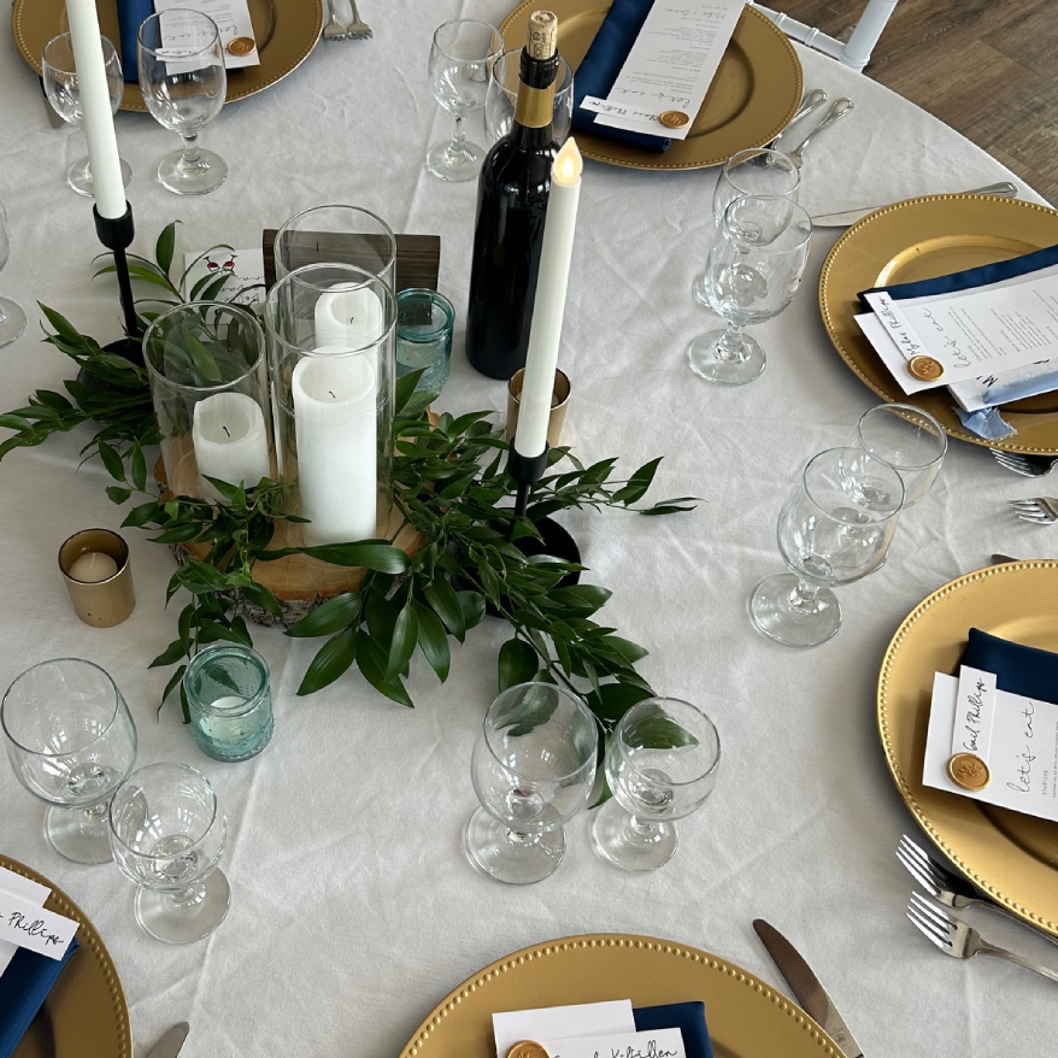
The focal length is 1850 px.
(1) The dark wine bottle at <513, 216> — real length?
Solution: 1.0 ft
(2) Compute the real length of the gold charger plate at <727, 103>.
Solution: 1.0 ft
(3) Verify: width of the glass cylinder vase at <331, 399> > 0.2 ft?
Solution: yes
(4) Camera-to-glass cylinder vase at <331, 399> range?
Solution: 4.4 ft
